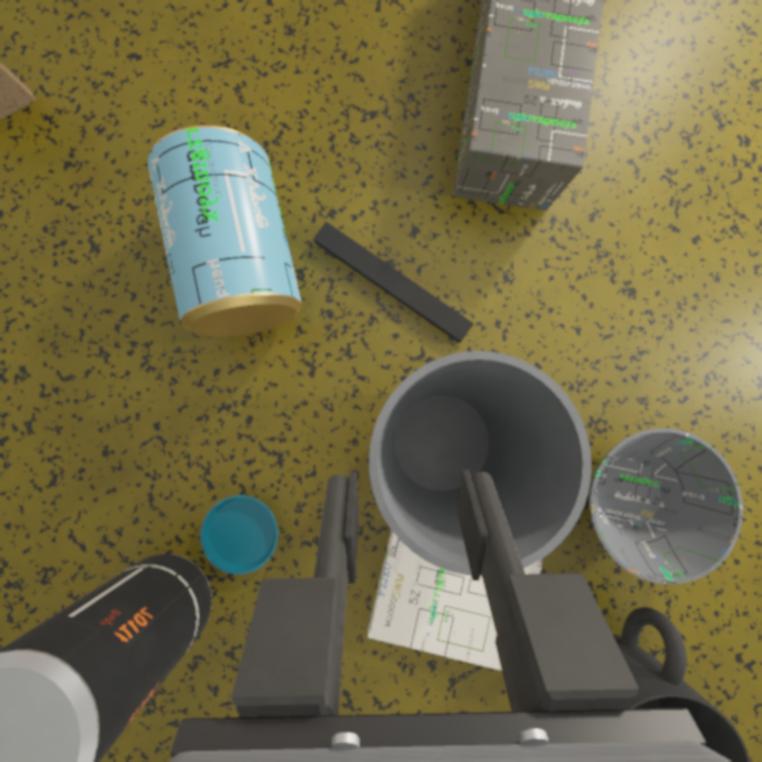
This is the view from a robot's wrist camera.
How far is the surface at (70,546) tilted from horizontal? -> Around 0°
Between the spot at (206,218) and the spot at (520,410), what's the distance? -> Around 20.6 centimeters
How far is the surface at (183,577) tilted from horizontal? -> Around 90°
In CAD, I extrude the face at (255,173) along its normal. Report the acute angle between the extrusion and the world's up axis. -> Around 56°
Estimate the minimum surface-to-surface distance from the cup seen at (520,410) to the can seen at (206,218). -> Around 8.8 centimeters
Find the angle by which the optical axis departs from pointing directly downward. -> Around 4°
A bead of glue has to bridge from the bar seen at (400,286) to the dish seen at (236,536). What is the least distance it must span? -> Around 17.2 centimeters
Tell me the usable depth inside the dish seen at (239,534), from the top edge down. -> Around 0.6 centimeters
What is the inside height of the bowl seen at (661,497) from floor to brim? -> Around 3.7 centimeters
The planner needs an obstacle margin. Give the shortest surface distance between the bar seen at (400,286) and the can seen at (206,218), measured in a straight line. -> Around 2.3 centimeters
